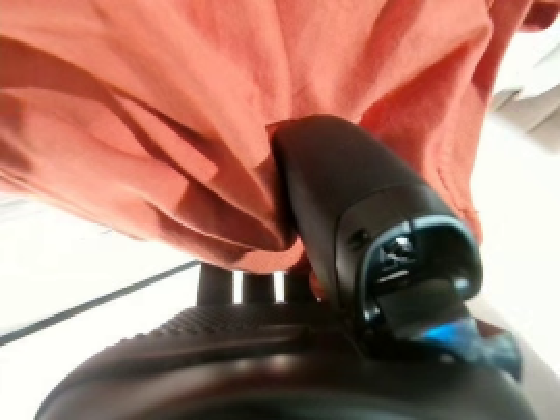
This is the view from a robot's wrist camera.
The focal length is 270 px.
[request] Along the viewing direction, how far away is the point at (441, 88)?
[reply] Approx. 109 mm
